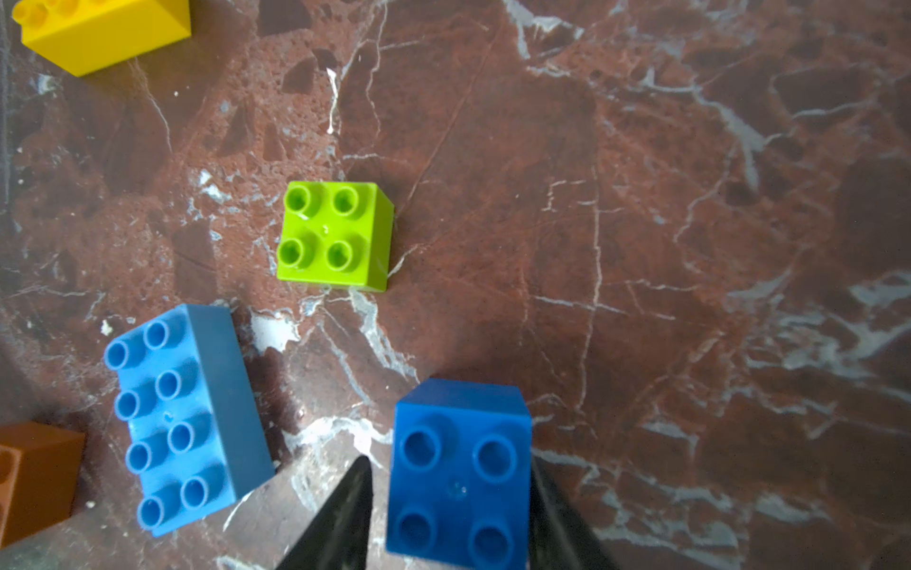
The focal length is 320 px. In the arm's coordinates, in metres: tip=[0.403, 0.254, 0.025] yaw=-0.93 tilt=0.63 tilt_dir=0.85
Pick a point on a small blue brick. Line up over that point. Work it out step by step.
Small blue brick: pixel (462, 473)
Where the gripper would land: (446, 470)
Offset right in the image ≈ 0.007 m
Offset up in the image ≈ 0.007 m
Image right, in the arm's axes = (cos(yaw), sin(yaw)) = (cos(-0.93), sin(-0.93)) = (0.598, -0.802)
Image up, in the arm's axes = (-sin(yaw), cos(yaw)) = (0.802, 0.598)
Move = offset right · image right + offset up · image up = 0.007 · (0.598, -0.802) + 0.007 · (0.802, 0.598) = (0.010, -0.001) m
Target = tip + move = (0.403, 0.254) + (0.010, -0.001) = (0.413, 0.253) m
Length of the move = √(0.010² + (-0.001)²) = 0.010 m
Lined up already (within 0.02 m)? 0.010 < 0.02, so yes
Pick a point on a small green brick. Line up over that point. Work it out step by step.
Small green brick: pixel (335, 233)
Where the gripper would land: (446, 470)
Offset right in the image ≈ -0.036 m
Offset up in the image ≈ 0.067 m
Image right, in the arm's axes = (cos(yaw), sin(yaw)) = (cos(-0.93), sin(-0.93)) = (0.598, -0.802)
Image up, in the arm's axes = (-sin(yaw), cos(yaw)) = (0.802, 0.598)
Move = offset right · image right + offset up · image up = -0.036 · (0.598, -0.802) + 0.067 · (0.802, 0.598) = (0.032, 0.069) m
Target = tip + move = (0.403, 0.254) + (0.032, 0.069) = (0.435, 0.323) m
Length of the move = √(0.032² + 0.069²) = 0.076 m
Lined up already (within 0.02 m)? 0.076 ≥ 0.02, so no
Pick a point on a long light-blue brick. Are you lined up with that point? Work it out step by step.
Long light-blue brick: pixel (186, 419)
Where the gripper would land: (446, 470)
Offset right in the image ≈ -0.085 m
Offset up in the image ≈ 0.011 m
Image right, in the arm's axes = (cos(yaw), sin(yaw)) = (cos(-0.93), sin(-0.93)) = (0.598, -0.802)
Image up, in the arm's axes = (-sin(yaw), cos(yaw)) = (0.802, 0.598)
Move = offset right · image right + offset up · image up = -0.085 · (0.598, -0.802) + 0.011 · (0.802, 0.598) = (-0.042, 0.075) m
Target = tip + move = (0.403, 0.254) + (-0.042, 0.075) = (0.361, 0.329) m
Length of the move = √((-0.042)² + 0.075²) = 0.086 m
Lined up (within 0.02 m)? 0.086 ≥ 0.02, so no
